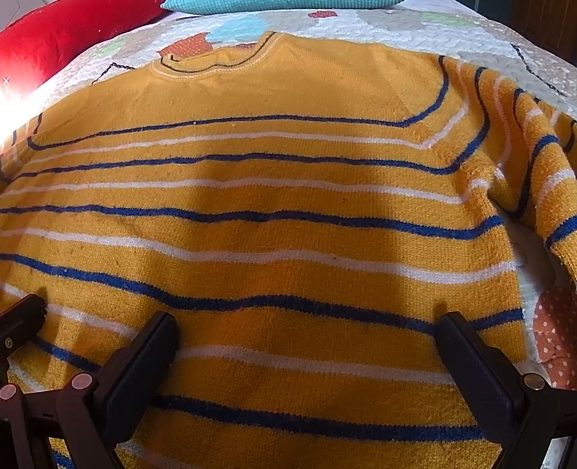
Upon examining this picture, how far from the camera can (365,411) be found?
3.18 inches

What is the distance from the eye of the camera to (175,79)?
0.256m

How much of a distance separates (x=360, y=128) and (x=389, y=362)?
0.434ft

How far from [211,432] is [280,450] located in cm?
2.0

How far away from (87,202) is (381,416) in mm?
183

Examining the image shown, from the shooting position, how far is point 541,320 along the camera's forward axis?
92mm

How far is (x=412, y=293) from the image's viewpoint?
4.12 inches

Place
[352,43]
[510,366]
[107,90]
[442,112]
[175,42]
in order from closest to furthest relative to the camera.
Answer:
[510,366], [442,112], [352,43], [107,90], [175,42]

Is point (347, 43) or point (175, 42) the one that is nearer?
point (347, 43)

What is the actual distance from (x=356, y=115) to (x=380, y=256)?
4.18 inches

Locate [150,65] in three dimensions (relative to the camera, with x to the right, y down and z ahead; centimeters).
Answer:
(-15.7, -18.6, 28.5)

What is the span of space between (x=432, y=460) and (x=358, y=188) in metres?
0.116

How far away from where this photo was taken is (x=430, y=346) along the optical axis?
9.2cm

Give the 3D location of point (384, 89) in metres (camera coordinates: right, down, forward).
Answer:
(0.068, -0.104, 0.199)

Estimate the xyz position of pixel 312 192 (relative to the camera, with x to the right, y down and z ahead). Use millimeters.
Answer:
(11, -19, 141)

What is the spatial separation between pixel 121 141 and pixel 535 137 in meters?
0.259

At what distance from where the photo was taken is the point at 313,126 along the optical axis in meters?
0.177

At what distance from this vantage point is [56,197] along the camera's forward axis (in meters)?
0.170

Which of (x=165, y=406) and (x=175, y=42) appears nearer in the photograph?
(x=165, y=406)

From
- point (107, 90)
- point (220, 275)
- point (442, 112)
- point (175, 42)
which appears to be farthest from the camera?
point (175, 42)

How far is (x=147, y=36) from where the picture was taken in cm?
40.8

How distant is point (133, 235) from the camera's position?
5.36 inches

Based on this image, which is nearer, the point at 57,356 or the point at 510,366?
the point at 510,366
